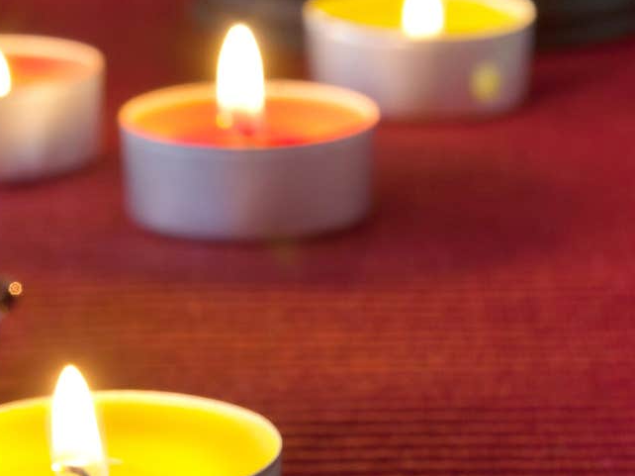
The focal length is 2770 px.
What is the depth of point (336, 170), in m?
0.41
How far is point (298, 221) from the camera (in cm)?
41.3
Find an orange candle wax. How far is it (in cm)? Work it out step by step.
Position in the image: (260, 134)
Endpoints: (135, 122), (363, 122)
Size in the image = 363 - 135 = 228 px
Physical size ≈ 3.6 cm
Distance from the camera = focal length × physical size / size in the image = 2770 × 3.6 / 228 = 43.7 cm
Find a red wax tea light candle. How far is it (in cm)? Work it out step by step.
Position in the image: (246, 154)
Endpoints: (124, 154), (370, 151)
Size in the image = √((370 - 124)² + (154 - 151)²) = 246 px
Physical size ≈ 3.7 cm
Distance from the camera = focal length × physical size / size in the image = 2770 × 3.7 / 246 = 41.7 cm
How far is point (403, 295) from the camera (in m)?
0.39
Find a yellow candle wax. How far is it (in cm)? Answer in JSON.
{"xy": [132, 447], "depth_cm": 31.8}
